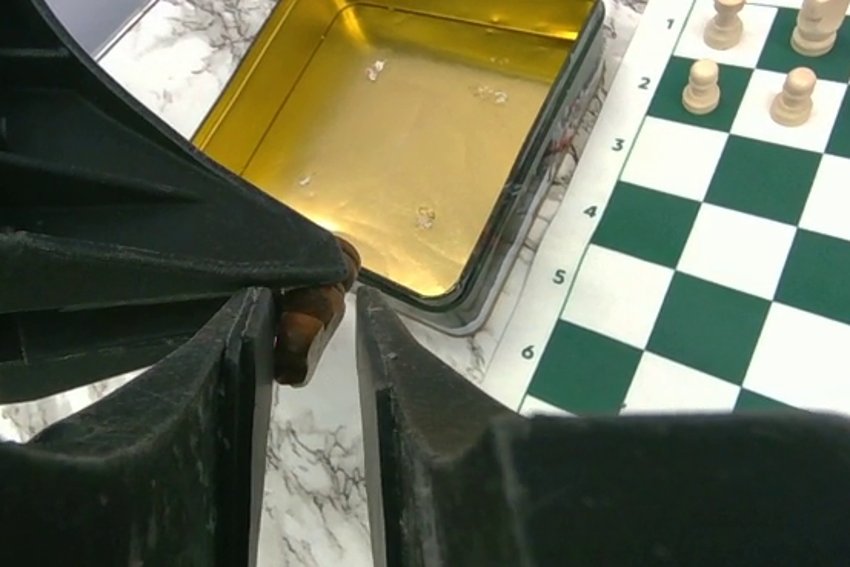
* **gripper advance to level with the board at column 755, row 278:** 3.0 in.
* **fingertip-to-board lateral offset:** 7.1 in right.
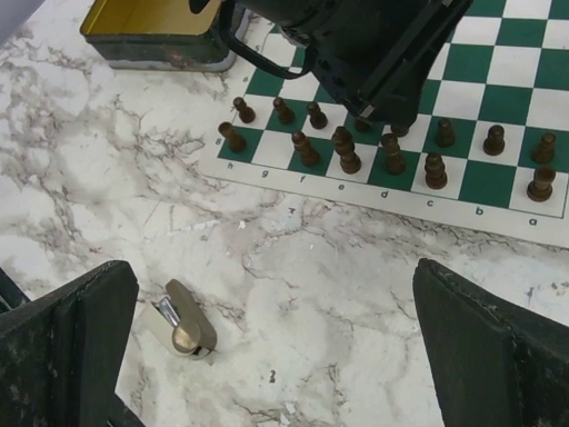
* **gripper advance to level with the board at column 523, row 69:** 10.5 in.
* **fingertip-to-board lateral offset:** 8.0 in right.
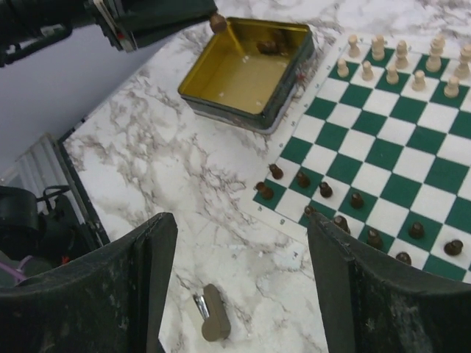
* **gripper advance to level with the gold tin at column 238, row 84:** 15.5 in.
* **fingertip-to-board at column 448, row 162 lateral offset:** 9.4 in right.
